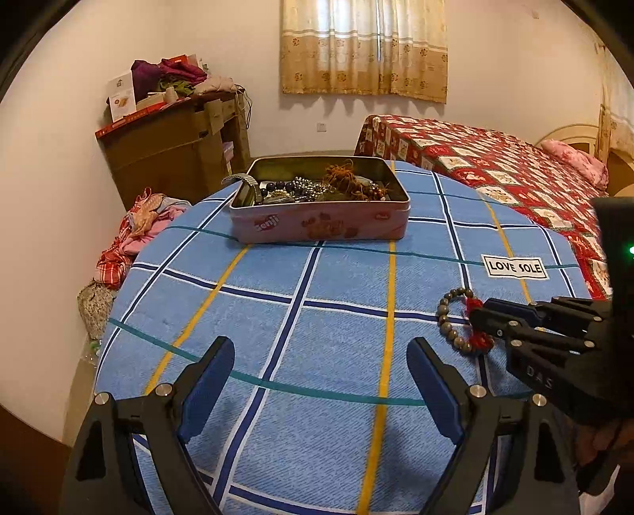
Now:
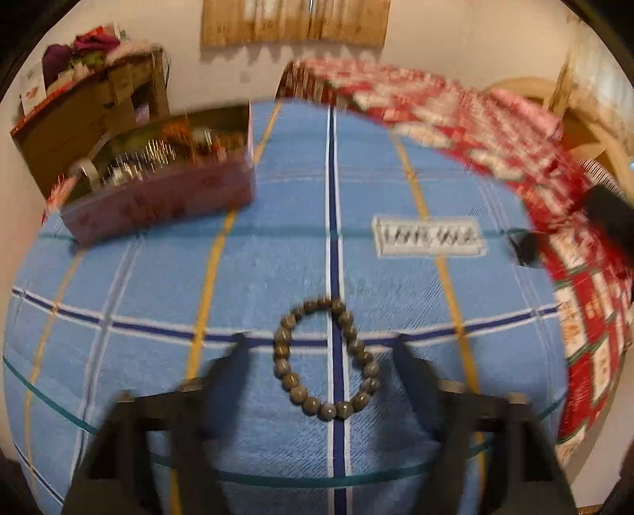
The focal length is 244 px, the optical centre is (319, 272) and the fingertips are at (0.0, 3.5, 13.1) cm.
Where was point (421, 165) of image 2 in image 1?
[504, 217]
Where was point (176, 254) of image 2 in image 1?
[356, 260]
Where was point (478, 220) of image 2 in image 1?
[542, 259]
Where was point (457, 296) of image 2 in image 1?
[533, 299]
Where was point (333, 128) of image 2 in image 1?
[440, 188]
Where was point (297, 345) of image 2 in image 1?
[453, 320]
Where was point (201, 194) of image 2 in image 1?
[371, 223]
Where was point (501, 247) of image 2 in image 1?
[558, 275]
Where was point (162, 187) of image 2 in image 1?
[343, 210]
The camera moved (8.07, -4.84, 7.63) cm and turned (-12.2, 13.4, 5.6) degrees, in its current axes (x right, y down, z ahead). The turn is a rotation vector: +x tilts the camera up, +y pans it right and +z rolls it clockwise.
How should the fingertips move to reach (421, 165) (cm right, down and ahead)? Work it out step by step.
Same point in image 1: (504, 217)
Lens distortion: too large to triangulate
Depth ≈ 22.4 cm
Right of the camera ≈ 10.8 cm
Down from the camera ≈ -11.4 cm
Offset = (right, down, depth) - fingertips = (10.8, -11.4, 22.4) - (0.0, 3.5, 13.1) = (10.8, -14.9, 9.3) cm
Between the fingers? no
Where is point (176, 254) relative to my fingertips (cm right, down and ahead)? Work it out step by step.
Same point in image 1: (356, 260)
Lens distortion: too large to triangulate
Depth ≈ 15.3 cm
Right of the camera ≈ -10.2 cm
Down from the camera ≈ -1.3 cm
Offset = (right, down, depth) - fingertips = (-10.2, -1.3, 15.3) - (0.0, 3.5, 13.1) = (-10.2, -4.8, 2.2) cm
Between the fingers? no
